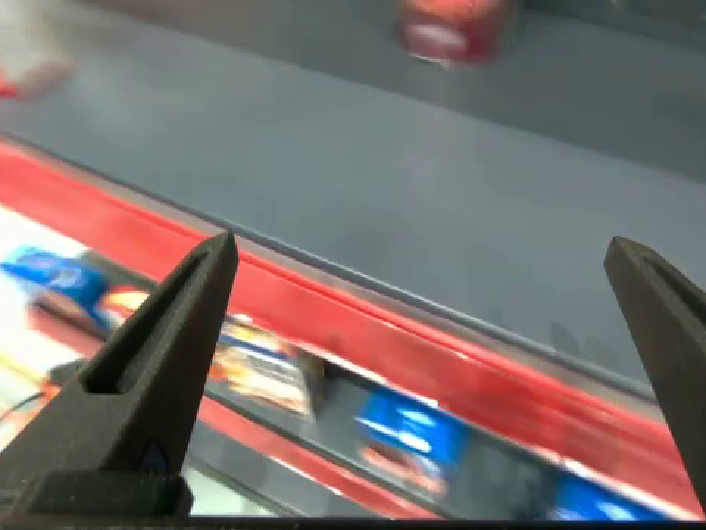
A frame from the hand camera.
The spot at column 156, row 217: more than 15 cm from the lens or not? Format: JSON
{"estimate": true}
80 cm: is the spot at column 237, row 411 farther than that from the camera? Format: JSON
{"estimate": false}
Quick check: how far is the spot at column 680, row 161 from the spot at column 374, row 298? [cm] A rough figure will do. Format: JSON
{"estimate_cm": 24}
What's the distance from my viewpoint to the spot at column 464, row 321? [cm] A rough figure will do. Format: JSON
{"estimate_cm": 24}
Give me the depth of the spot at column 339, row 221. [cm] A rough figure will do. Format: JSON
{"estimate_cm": 28}
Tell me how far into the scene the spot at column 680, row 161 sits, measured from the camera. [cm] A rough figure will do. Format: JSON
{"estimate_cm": 31}
